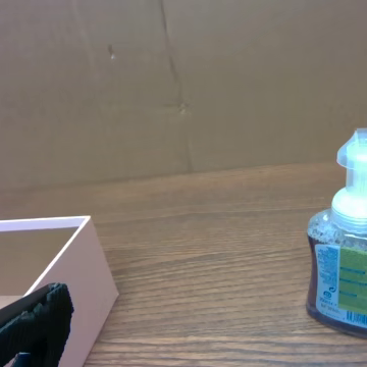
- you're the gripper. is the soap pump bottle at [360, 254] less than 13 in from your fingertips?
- Yep.
